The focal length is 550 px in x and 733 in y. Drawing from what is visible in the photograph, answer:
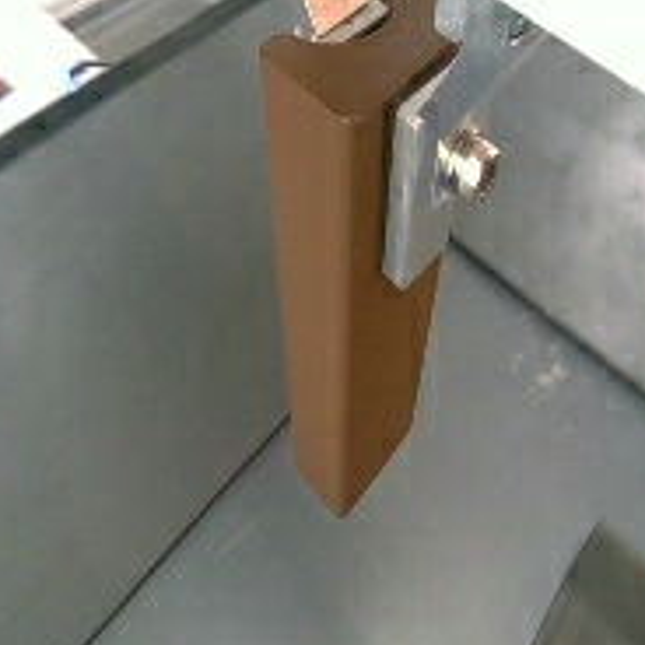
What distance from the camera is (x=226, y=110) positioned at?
39.6 cm

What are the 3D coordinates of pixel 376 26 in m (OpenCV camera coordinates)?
(0.013, -0.054, 0.132)

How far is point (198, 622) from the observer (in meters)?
0.360

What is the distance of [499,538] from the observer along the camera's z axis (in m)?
0.383

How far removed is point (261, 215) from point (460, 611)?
25.1cm

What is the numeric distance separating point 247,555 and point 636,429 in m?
0.308

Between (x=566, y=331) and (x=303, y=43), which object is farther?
(x=566, y=331)

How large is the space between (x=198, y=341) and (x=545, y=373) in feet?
0.916

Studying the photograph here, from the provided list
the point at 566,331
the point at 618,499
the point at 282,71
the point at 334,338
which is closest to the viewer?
the point at 282,71

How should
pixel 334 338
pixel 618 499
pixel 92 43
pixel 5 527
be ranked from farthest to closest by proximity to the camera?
pixel 92 43
pixel 618 499
pixel 5 527
pixel 334 338

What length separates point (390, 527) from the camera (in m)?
0.389

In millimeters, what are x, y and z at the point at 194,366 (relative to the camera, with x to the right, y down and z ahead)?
(-89, 23, 385)

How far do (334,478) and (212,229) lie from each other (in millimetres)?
219

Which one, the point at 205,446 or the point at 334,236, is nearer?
the point at 334,236

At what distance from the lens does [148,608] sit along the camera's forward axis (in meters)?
0.365

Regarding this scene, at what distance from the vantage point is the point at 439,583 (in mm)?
369

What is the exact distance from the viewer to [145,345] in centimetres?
36.7

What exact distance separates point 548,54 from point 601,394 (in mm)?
226

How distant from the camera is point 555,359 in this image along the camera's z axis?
454 millimetres

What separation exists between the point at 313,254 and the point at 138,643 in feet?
0.966

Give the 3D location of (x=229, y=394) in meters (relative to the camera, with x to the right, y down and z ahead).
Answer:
(-0.067, 0.039, 0.400)

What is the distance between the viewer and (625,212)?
0.437 metres

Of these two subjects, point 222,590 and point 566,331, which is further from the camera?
point 566,331
